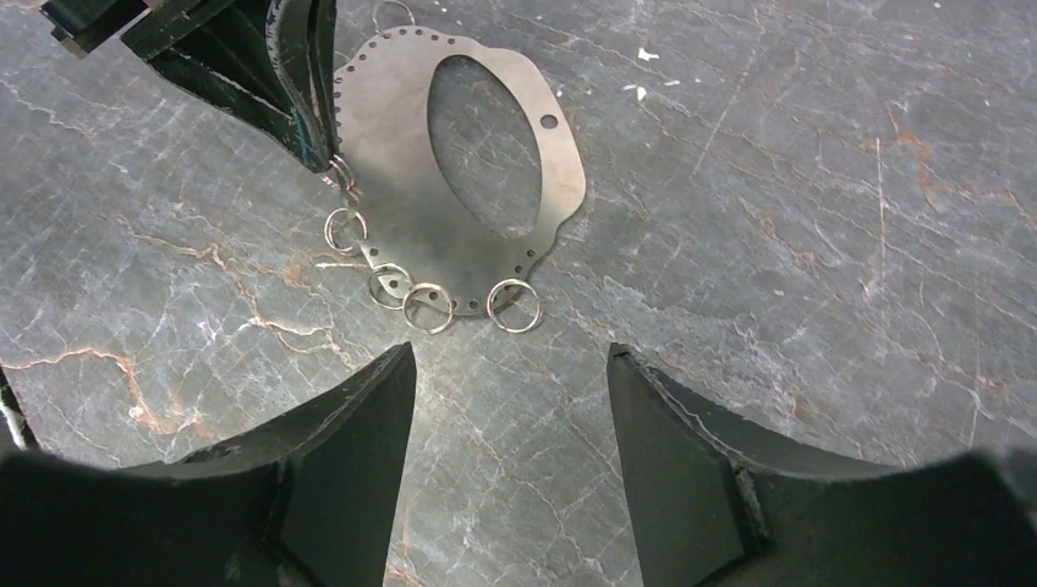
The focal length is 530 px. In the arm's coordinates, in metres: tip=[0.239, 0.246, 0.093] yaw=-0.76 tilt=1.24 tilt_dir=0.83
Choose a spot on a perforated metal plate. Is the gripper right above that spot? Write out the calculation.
Perforated metal plate: at (426, 235)
Going straight down, the gripper lands at: (525, 400)
Gap right in the picture ≈ -0.047 m
Gap up in the picture ≈ 0.080 m
Picture right, in the arm's axes = (cos(yaw), sin(yaw)) = (cos(-0.76), sin(-0.76)) = (0.725, -0.689)
Picture up, in the arm's axes = (-sin(yaw), cos(yaw)) = (0.689, 0.725)
Move = gap right × picture right + gap up × picture up = -0.047 × (0.725, -0.689) + 0.080 × (0.689, 0.725) = (0.021, 0.090) m
Target = tip + move = (0.239, 0.246) + (0.021, 0.090) = (0.260, 0.336) m
Distance to move = √(0.021² + 0.090²) = 0.092 m
Lined up (within 0.02 m)? 0.092 ≥ 0.02, so no
